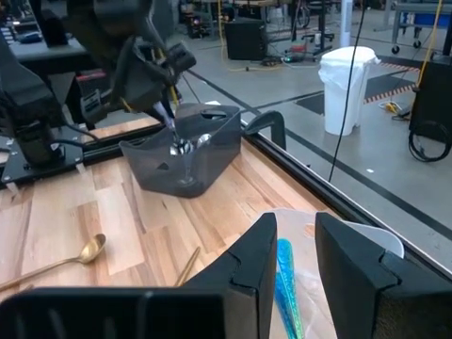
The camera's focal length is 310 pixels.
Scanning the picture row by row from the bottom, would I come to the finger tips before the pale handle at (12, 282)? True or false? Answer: false
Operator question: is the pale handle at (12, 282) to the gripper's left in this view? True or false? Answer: true
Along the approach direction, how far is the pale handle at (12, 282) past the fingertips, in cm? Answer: 19.0 centimetres
